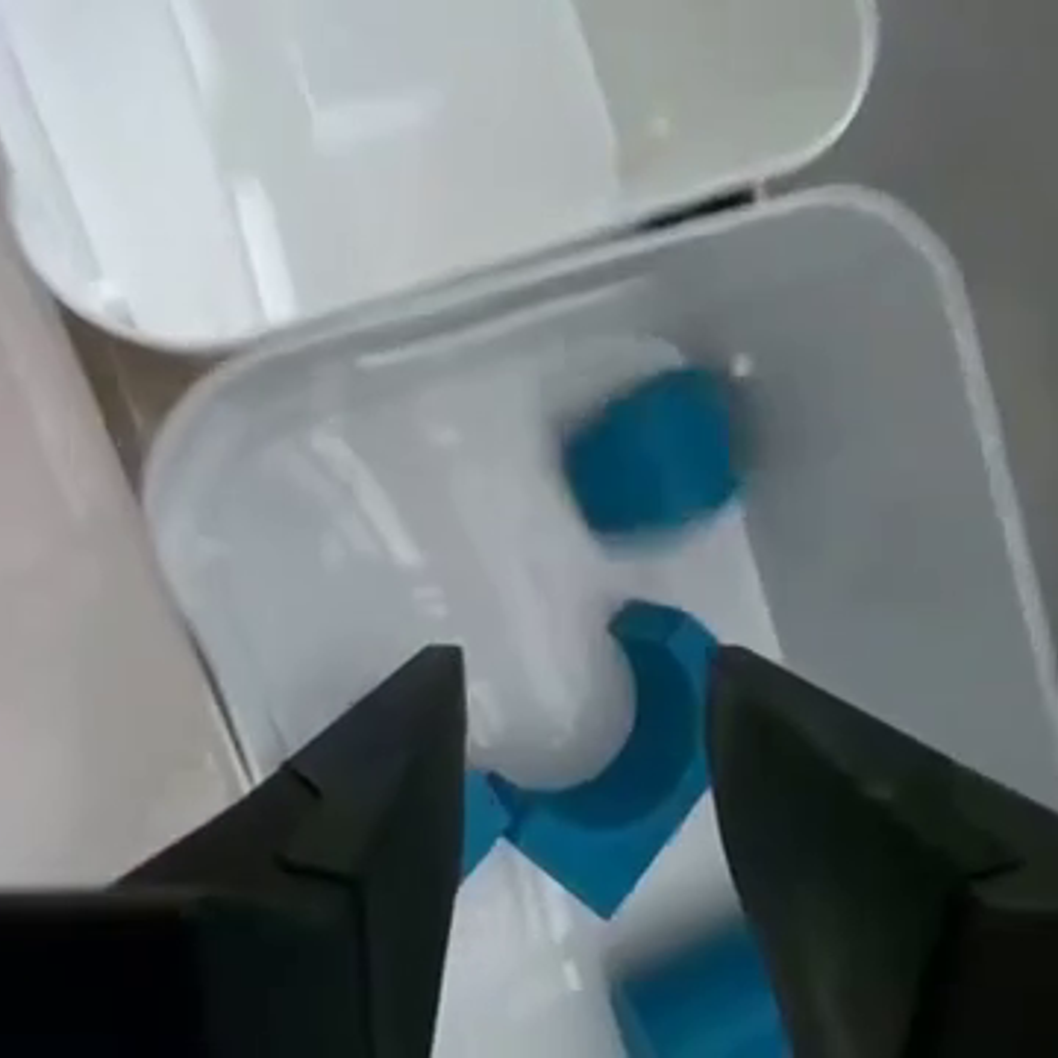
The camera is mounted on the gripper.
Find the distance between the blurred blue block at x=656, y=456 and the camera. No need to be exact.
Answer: around 217 mm
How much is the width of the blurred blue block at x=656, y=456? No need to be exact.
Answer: around 47 mm
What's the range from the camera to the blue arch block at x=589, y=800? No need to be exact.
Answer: around 217 mm
